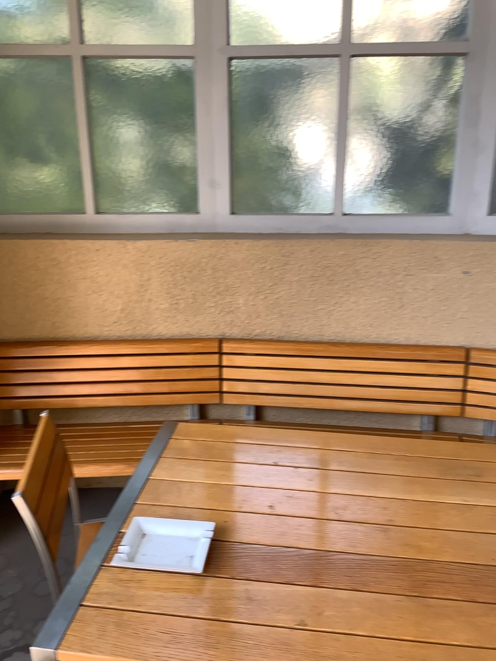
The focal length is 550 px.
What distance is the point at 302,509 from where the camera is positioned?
1393mm

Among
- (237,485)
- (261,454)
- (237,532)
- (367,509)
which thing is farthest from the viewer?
(261,454)

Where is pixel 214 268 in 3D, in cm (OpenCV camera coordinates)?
(-15, -24, 245)

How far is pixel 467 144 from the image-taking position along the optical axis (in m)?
2.32

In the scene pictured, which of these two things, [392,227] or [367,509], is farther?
[392,227]

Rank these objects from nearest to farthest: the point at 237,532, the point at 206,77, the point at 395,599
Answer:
1. the point at 395,599
2. the point at 237,532
3. the point at 206,77

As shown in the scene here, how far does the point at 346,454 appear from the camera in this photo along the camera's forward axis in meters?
1.65

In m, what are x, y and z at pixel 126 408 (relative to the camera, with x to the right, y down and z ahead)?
(-0.56, 0.40, 2.57)

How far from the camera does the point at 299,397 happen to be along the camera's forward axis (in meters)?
2.52

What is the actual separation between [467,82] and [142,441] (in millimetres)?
2017

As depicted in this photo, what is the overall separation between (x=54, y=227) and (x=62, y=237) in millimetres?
58

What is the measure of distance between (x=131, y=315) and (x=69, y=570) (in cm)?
108

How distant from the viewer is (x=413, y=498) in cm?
143

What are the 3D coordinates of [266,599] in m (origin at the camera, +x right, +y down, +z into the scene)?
(0.04, 0.56, 1.11)

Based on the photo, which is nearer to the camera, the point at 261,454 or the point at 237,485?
the point at 237,485

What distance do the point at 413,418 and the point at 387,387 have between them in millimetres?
198

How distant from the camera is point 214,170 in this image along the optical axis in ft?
8.11

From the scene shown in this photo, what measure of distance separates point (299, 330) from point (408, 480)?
110cm

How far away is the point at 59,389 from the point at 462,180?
6.59ft

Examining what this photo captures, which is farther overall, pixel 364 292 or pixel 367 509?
pixel 364 292

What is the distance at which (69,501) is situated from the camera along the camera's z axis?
2561mm

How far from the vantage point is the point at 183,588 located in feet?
3.73

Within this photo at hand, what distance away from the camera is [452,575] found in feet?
3.84
